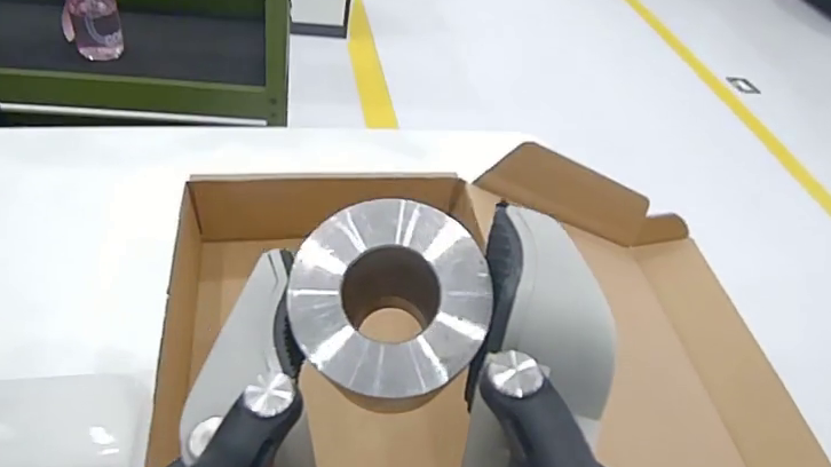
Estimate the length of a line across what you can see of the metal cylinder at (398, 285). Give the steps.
Actual size ≈ 4.0 cm
Endpoints: (328, 378), (451, 217)
Size in pixels = √((451 − 328)² + (378 − 217)²) = 203 px
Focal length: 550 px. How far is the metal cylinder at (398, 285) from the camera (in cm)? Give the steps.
Depth = focal length × actual size / size in pixels = 550 × 4.0 / 203 = 10.8 cm
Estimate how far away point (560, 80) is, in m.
1.91
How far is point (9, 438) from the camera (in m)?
0.29
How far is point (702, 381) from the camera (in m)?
0.45
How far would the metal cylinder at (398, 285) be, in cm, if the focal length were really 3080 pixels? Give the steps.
Depth = focal length × actual size / size in pixels = 3080 × 4.0 / 203 = 60.7 cm
